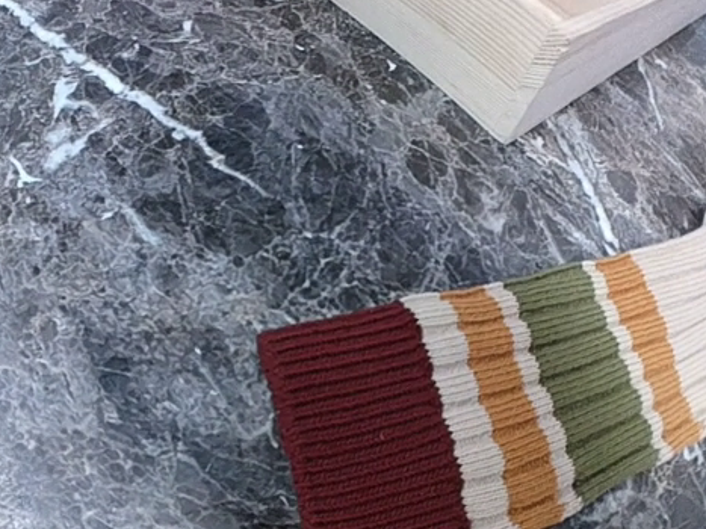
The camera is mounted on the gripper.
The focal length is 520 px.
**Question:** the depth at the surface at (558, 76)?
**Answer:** 15.8cm from the camera.

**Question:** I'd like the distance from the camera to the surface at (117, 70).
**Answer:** Depth: 16.7cm.

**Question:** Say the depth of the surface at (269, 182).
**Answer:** Maybe 15.5cm.

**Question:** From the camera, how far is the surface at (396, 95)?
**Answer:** 18.2cm.

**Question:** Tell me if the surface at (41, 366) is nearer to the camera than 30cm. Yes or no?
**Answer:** Yes

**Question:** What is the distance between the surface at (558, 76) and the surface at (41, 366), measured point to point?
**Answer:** Estimated: 18.0cm.

